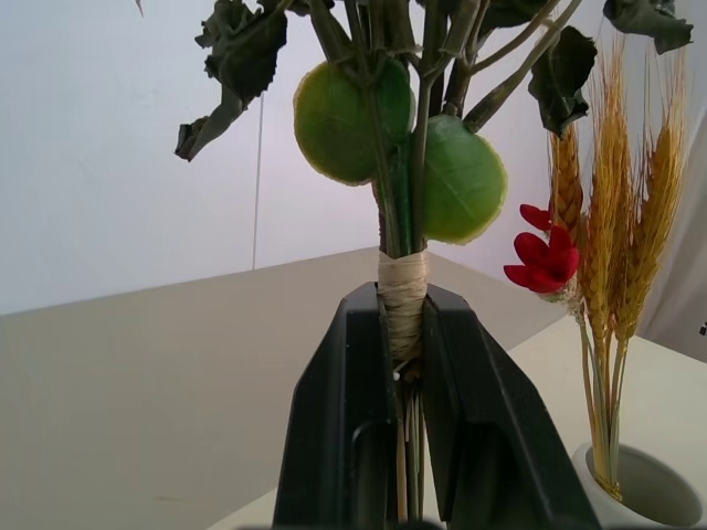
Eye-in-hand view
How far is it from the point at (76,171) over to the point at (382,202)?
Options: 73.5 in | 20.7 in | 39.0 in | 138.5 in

20.7 in

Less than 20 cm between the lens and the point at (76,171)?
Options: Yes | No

No

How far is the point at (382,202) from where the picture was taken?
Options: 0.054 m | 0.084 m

0.084 m

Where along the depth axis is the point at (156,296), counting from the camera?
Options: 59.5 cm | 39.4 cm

59.5 cm

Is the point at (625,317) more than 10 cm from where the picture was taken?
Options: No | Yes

Yes

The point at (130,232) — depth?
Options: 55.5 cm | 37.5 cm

55.5 cm

